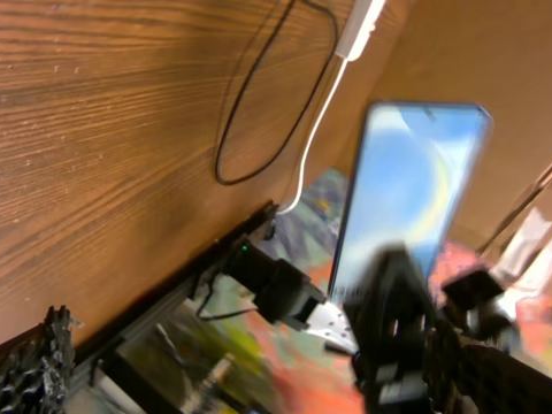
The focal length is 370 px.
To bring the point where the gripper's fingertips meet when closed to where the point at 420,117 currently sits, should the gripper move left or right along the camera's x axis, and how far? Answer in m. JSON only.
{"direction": "right", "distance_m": 0.090}

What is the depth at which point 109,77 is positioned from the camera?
0.752ft

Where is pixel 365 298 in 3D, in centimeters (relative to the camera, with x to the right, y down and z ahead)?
(6.7, 6.9, 28.4)

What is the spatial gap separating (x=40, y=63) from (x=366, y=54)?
0.641 meters

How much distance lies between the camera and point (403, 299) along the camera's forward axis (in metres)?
0.281

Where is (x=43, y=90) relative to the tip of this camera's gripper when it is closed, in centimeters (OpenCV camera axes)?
(-12.0, -9.7, 10.0)

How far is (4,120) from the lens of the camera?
185mm

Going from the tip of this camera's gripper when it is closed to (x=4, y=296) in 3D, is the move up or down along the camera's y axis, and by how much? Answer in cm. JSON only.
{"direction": "down", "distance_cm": 2.9}

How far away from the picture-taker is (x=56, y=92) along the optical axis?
20.3cm

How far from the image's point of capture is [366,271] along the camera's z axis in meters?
0.280

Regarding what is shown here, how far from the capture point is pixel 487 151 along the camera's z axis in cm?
88.1

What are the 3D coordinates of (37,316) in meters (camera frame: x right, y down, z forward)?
(-0.198, 0.091, 0.297)

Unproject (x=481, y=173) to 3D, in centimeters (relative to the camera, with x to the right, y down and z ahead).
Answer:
(48.4, -8.0, 90.6)

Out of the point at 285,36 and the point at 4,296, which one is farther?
the point at 285,36

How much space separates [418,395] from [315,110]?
46.4 centimetres

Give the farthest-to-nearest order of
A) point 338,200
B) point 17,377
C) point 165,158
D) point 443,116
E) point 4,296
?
1. point 338,200
2. point 165,158
3. point 4,296
4. point 443,116
5. point 17,377

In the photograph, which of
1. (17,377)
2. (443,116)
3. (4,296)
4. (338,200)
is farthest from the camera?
(338,200)

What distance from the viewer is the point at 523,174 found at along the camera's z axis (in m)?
0.867

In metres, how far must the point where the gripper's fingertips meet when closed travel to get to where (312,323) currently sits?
0.474

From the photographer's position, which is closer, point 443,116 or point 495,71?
point 443,116

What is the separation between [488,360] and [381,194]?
0.583ft

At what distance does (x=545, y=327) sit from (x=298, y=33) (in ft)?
3.332

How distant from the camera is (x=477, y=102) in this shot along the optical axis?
851 millimetres

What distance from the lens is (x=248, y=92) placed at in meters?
0.399

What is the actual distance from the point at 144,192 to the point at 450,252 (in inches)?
35.96

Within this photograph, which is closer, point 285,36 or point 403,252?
point 403,252

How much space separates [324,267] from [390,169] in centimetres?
102.8
